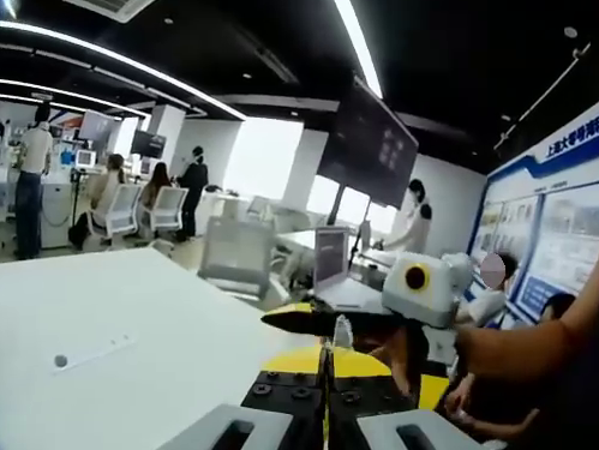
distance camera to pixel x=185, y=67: 11 ft.
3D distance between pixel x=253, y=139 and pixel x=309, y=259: 13 ft.
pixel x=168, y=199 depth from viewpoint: 9 ft.
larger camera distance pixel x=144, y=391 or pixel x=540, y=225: Pixel x=540, y=225.
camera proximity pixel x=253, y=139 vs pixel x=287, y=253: Pixel x=287, y=253.
